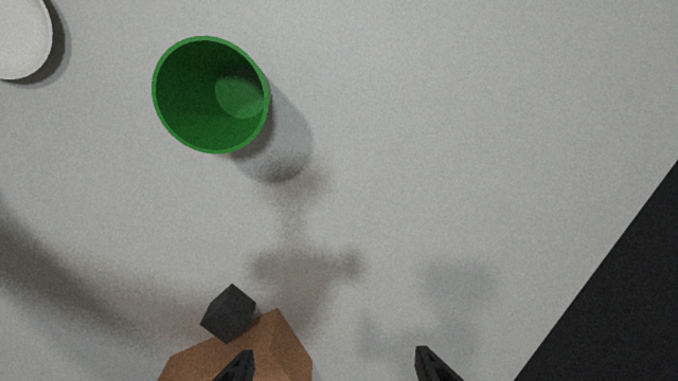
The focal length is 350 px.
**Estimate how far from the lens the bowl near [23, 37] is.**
32 centimetres

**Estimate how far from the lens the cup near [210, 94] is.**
34 centimetres

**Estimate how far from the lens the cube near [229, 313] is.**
39 centimetres

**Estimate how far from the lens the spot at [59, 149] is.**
36 centimetres

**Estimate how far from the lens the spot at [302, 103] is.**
36 centimetres

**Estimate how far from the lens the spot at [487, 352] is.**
47 centimetres

